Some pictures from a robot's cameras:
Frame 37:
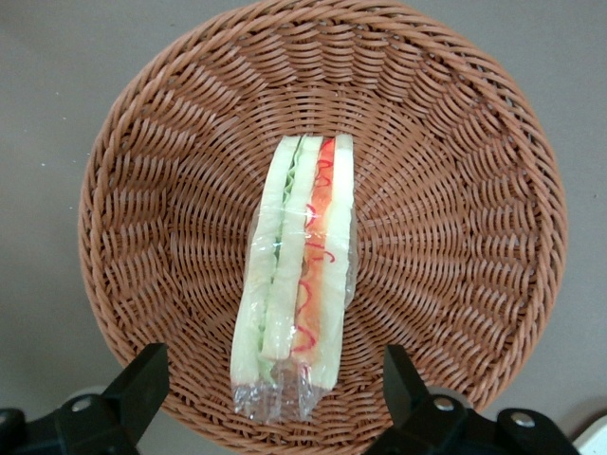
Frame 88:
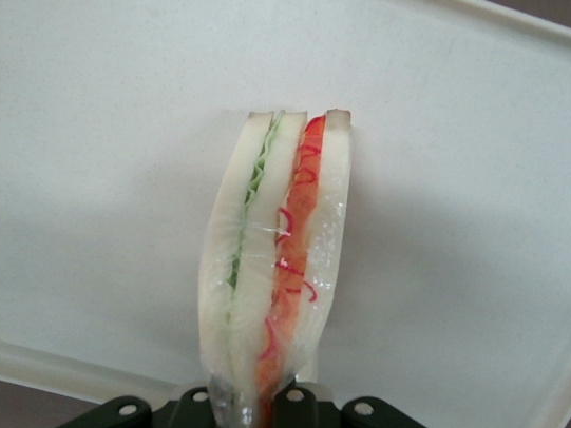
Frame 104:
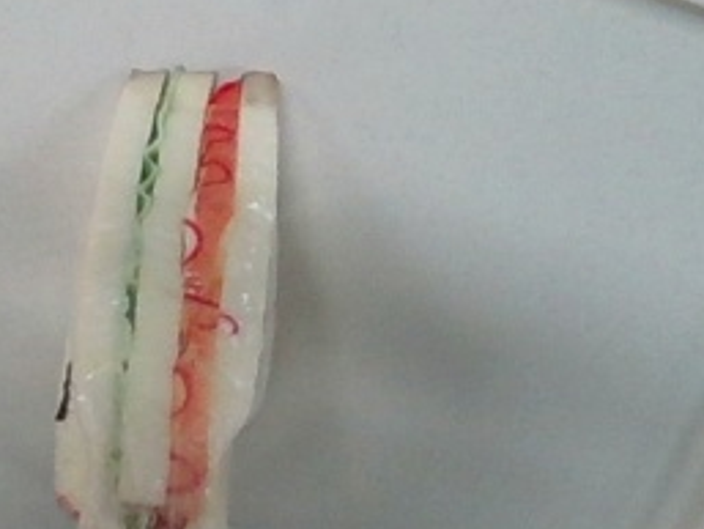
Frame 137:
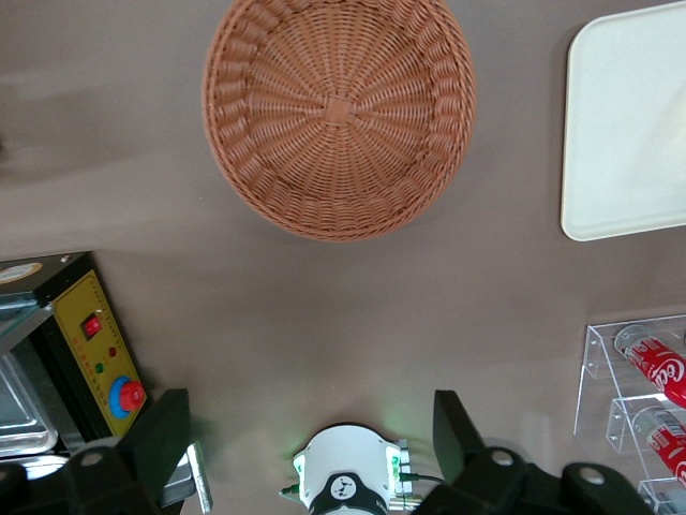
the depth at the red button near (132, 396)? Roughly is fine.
~61 centimeters
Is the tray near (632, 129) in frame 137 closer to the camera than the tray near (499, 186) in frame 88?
no
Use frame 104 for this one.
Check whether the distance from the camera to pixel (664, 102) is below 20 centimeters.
no
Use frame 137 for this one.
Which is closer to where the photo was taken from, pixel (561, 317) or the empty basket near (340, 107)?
the empty basket near (340, 107)
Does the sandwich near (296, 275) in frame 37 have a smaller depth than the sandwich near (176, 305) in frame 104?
yes
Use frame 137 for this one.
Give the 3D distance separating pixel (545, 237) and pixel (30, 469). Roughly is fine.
~77 centimeters
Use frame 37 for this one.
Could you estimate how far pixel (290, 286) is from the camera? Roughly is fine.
~17 centimeters
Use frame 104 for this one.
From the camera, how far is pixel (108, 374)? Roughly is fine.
~27 centimeters
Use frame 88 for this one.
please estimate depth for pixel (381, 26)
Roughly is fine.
~20 centimeters
